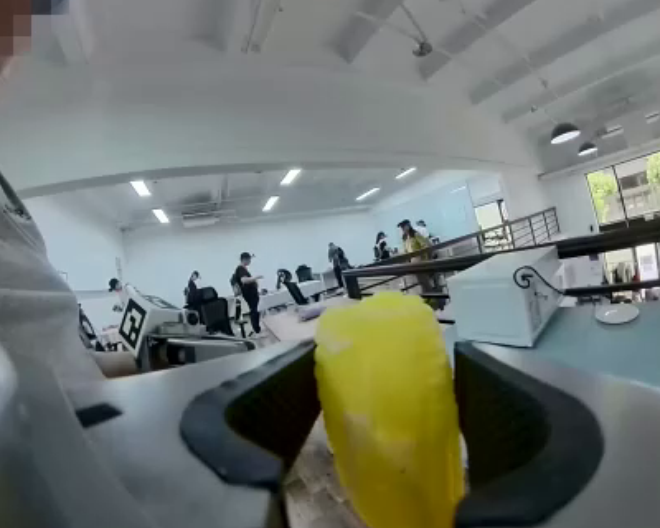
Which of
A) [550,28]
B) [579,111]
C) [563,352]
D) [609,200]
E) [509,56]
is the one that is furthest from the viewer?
[609,200]

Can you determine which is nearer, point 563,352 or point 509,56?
point 563,352

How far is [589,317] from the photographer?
0.566 metres

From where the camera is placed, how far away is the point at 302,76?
2.261m

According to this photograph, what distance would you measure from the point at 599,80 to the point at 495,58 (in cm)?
243.4

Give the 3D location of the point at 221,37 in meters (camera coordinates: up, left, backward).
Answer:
(2.024, 1.161, -1.764)

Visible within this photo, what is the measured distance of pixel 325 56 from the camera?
7.591 ft

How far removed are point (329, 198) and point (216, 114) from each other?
4.108 metres

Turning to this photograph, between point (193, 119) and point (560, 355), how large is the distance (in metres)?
2.728

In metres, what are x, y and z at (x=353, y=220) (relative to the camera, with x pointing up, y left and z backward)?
(1.148, -0.614, -6.557)

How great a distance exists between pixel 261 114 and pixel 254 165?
0.510 metres

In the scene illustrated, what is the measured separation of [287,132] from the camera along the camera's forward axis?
7.276ft

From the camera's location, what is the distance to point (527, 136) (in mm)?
4545

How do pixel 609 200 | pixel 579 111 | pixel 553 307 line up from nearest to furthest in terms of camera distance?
1. pixel 553 307
2. pixel 579 111
3. pixel 609 200

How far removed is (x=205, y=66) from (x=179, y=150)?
88.4 cm

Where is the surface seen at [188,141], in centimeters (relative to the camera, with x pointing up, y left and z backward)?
(95.8, 122.7, -188.2)

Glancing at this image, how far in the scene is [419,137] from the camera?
2.942 m

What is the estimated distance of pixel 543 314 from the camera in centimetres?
63.3

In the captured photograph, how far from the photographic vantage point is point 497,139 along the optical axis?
3.867 metres

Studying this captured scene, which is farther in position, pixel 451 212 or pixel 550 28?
pixel 451 212

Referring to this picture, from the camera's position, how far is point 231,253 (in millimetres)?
6186

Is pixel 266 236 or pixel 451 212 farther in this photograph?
pixel 266 236

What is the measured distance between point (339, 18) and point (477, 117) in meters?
3.289
